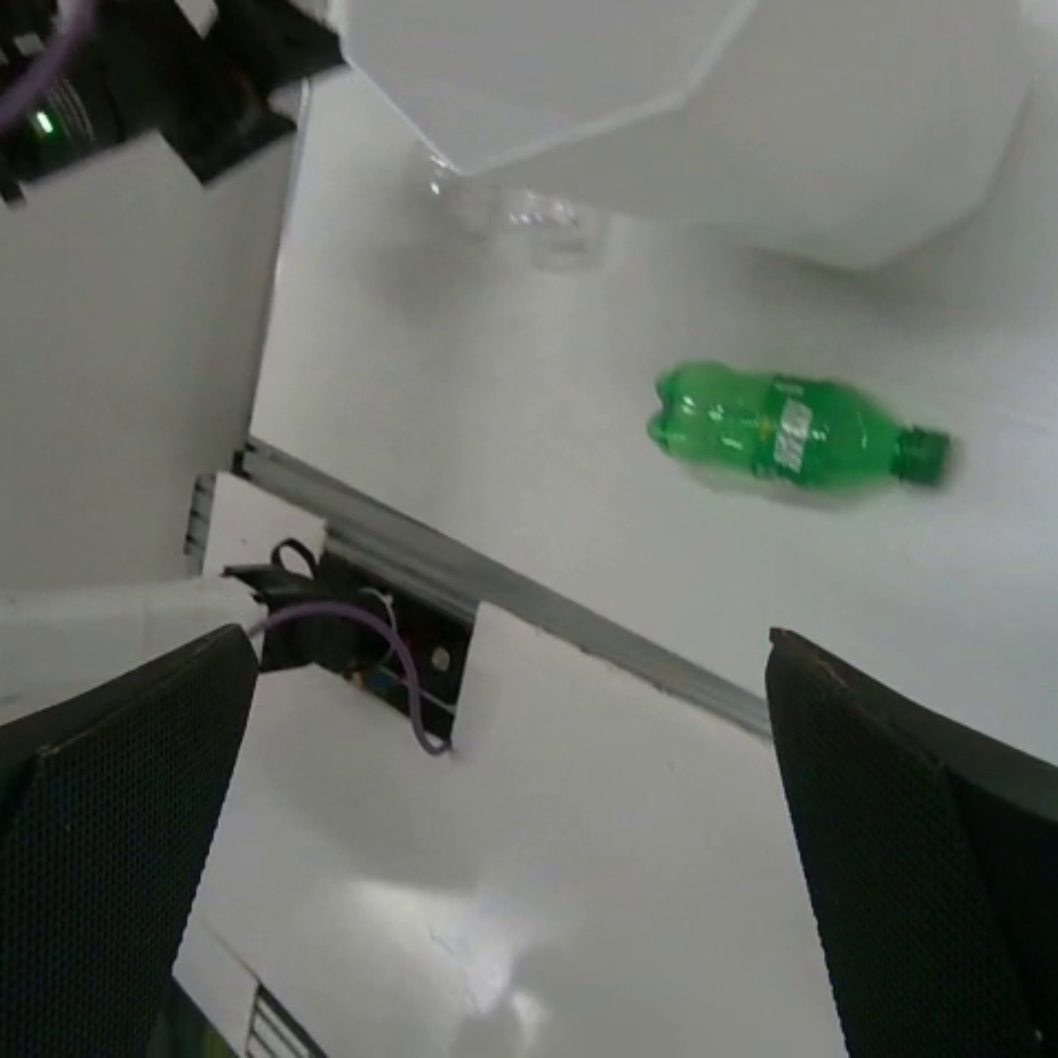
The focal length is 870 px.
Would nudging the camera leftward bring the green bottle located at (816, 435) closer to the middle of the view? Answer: no
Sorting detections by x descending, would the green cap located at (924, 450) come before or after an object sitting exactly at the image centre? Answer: before
